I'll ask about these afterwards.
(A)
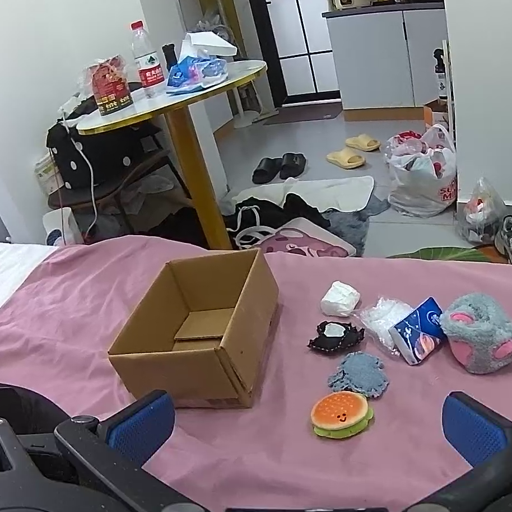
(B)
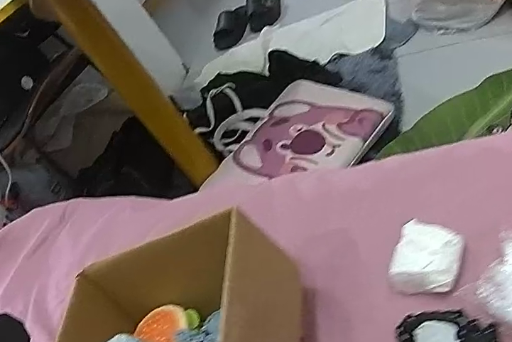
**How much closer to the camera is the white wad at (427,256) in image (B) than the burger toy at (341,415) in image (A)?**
0.075 metres.

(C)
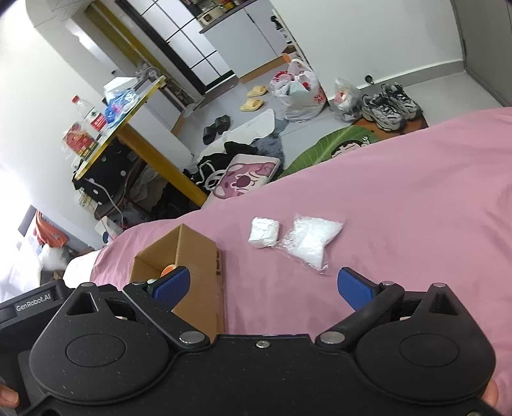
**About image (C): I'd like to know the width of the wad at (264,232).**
Approximately 0.044 metres.

